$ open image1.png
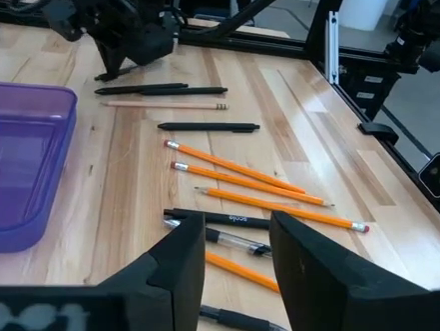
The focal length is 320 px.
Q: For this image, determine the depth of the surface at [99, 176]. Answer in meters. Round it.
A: 0.33 m
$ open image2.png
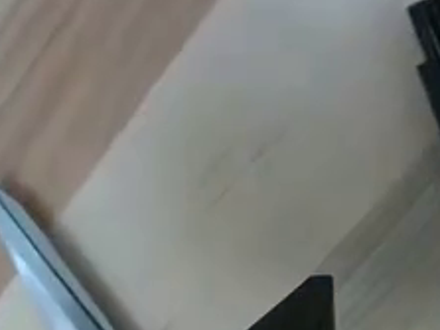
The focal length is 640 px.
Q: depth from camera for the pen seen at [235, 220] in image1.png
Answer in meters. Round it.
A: 0.32 m
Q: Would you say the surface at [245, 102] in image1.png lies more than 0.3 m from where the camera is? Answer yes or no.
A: yes
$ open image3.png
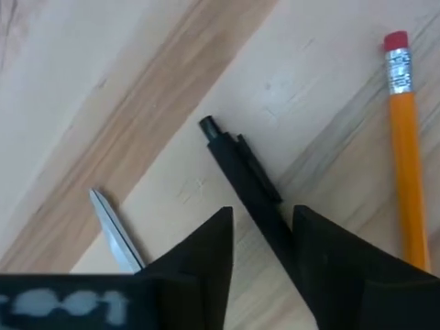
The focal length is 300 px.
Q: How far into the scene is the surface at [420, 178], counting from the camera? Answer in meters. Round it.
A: 0.09 m
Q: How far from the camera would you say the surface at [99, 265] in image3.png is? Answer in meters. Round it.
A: 0.14 m
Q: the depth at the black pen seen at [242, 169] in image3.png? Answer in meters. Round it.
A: 0.11 m
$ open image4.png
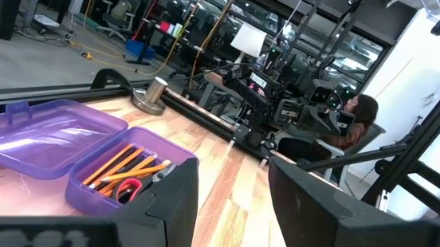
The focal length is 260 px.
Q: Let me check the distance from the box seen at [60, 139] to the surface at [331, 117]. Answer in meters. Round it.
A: 0.52 m
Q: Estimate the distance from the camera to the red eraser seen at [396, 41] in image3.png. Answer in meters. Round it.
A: 0.09 m
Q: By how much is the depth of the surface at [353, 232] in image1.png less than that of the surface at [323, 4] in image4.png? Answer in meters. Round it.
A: 3.07 m
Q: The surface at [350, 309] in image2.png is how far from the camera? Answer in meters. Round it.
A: 0.11 m
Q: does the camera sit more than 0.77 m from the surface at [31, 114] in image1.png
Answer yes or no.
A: no
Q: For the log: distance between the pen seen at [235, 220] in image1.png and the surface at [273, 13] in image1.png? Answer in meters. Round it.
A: 3.77 m
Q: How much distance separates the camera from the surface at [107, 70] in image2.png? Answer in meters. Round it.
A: 0.12 m
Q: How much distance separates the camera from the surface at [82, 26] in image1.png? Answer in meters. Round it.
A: 0.38 m
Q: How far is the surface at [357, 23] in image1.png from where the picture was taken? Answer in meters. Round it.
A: 3.70 m
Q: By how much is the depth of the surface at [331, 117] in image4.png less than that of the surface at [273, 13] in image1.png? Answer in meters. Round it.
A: 3.05 m
